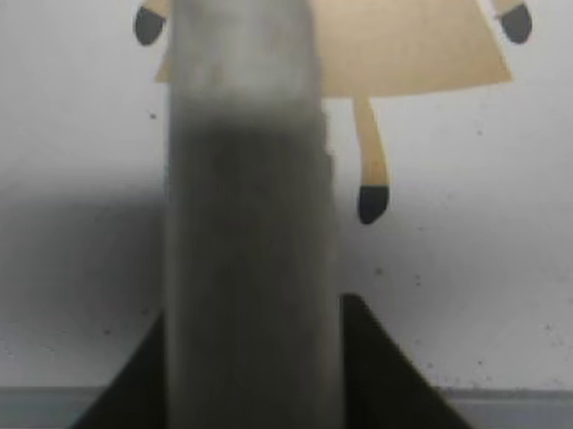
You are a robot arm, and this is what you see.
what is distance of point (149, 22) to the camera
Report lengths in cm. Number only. 12.1
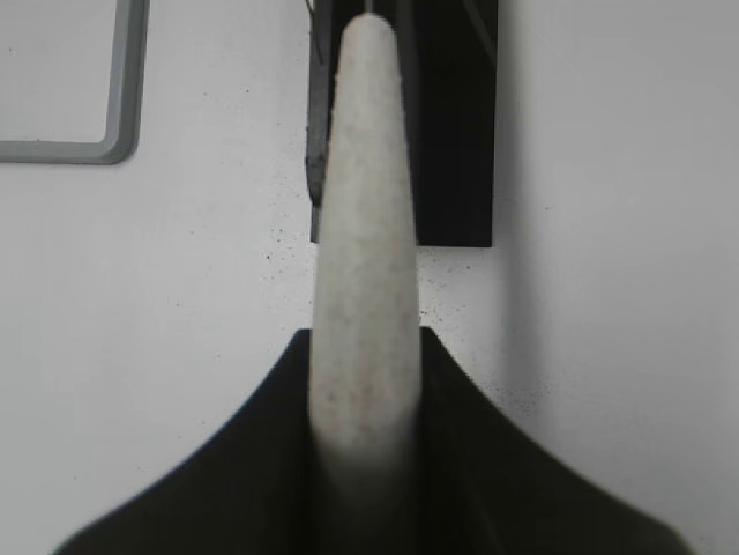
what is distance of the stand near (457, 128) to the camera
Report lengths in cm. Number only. 24.0
